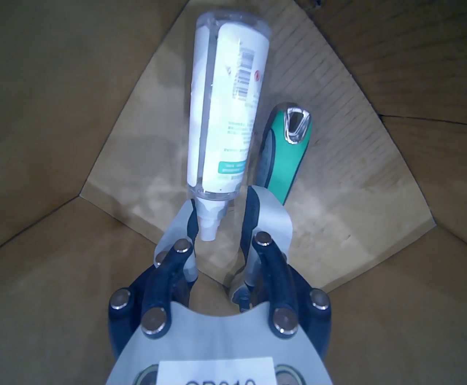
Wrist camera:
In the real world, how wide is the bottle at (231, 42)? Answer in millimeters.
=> 37 mm
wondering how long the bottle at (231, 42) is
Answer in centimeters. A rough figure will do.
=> 13 cm
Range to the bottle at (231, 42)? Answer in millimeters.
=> 79 mm
